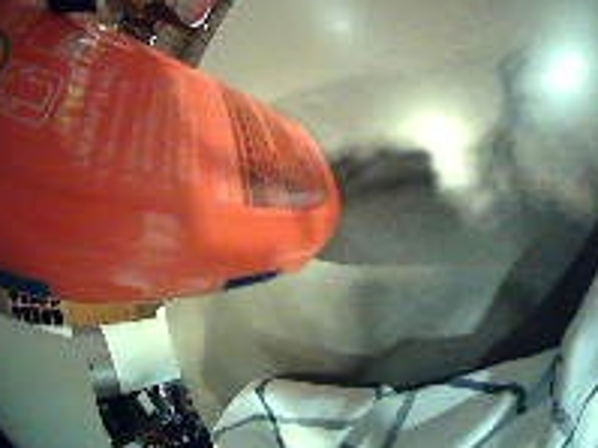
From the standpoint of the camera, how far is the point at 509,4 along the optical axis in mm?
47

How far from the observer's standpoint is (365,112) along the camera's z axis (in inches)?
3.89

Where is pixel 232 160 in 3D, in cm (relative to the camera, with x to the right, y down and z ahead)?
(-1.5, -1.3, 4.8)

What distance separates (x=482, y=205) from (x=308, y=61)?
0.129 meters

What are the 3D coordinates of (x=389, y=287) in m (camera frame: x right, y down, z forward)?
(0.038, 0.029, 0.093)

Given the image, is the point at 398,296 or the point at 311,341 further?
the point at 311,341

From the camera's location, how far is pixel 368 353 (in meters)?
0.098

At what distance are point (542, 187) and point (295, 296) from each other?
0.412ft

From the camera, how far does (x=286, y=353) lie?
0.404ft

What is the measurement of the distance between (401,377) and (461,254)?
0.209 ft

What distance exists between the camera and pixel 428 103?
8.1cm

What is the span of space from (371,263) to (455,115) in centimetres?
7.6

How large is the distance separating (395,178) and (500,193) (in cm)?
4.5

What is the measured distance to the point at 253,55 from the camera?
0.492ft

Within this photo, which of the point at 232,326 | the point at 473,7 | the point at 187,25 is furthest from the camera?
the point at 187,25

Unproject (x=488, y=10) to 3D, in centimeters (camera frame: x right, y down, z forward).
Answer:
(9.9, -11.0, 5.6)

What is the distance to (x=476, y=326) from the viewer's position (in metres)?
0.072

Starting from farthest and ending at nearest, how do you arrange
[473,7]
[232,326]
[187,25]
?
[187,25] → [232,326] → [473,7]

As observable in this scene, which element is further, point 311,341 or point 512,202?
point 311,341

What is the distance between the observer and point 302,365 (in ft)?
0.387

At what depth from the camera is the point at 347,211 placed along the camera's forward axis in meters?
0.104

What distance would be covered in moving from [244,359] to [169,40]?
3794 mm

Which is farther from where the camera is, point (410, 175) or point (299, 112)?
point (299, 112)
